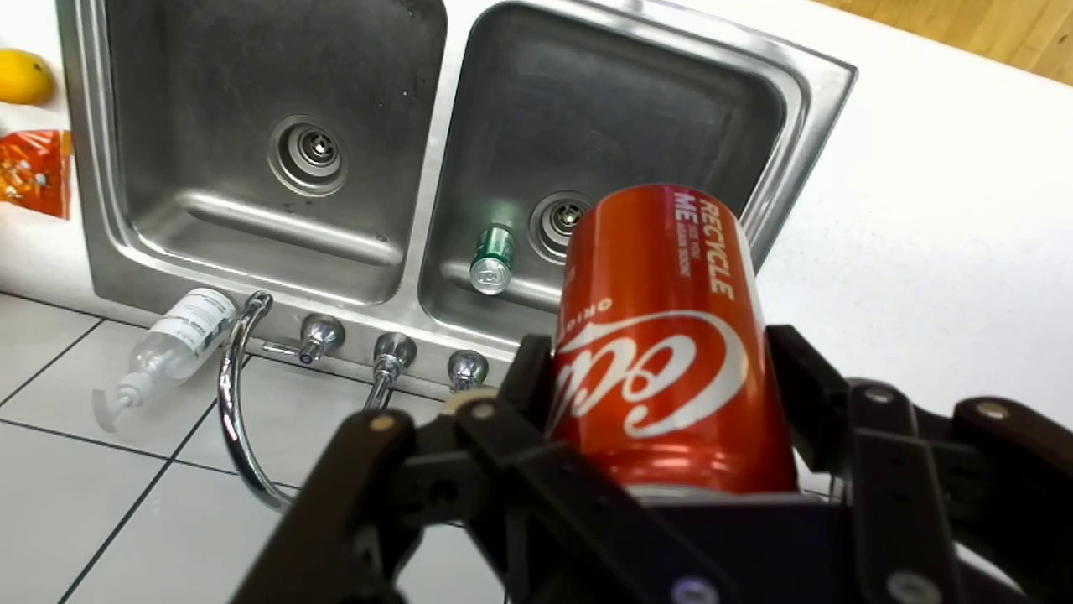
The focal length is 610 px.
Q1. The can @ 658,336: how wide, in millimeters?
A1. Something like 51 millimeters.

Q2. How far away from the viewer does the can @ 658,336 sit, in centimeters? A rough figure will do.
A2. Maybe 14 centimeters.

